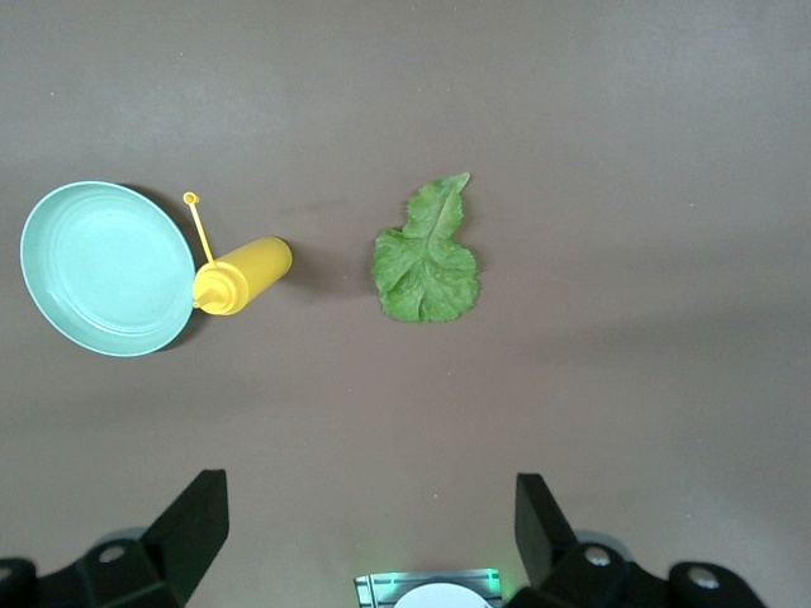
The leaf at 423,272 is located 382 mm from the end effector's fingertips.
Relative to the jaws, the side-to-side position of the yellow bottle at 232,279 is 133 mm left.
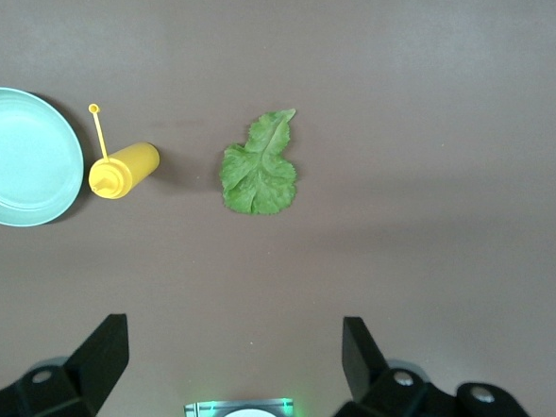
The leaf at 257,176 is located 389 mm from the end effector's fingertips.
